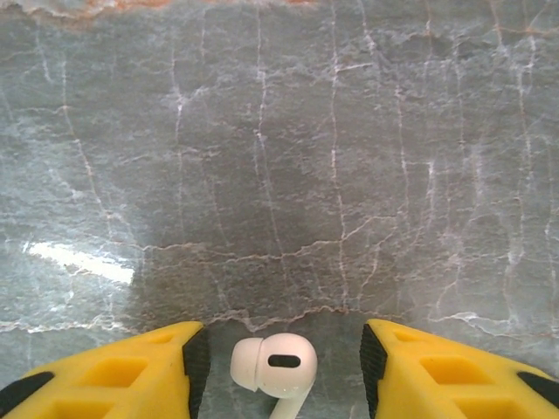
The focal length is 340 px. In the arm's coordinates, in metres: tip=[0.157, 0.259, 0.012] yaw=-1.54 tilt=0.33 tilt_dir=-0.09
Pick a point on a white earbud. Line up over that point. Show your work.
White earbud: at (278, 362)
Where the gripper would land: (284, 335)
Offset right in the image ≈ -0.002 m
Offset up in the image ≈ -0.002 m
Image right, in the arm's axes = (cos(yaw), sin(yaw)) = (cos(-1.54), sin(-1.54)) = (0.031, -1.000)
Image up, in the arm's axes = (-sin(yaw), cos(yaw)) = (1.000, 0.031)
Move = offset right × image right + offset up × image up = -0.002 × (0.031, -1.000) + (-0.002) × (1.000, 0.031) = (-0.002, 0.002) m
Target = tip + move = (0.157, 0.259) + (-0.002, 0.002) = (0.155, 0.261) m
Distance to move = √((-0.002)² + 0.002²) = 0.003 m
Lined up before moving (within 0.02 m)? 0.003 < 0.02, so yes
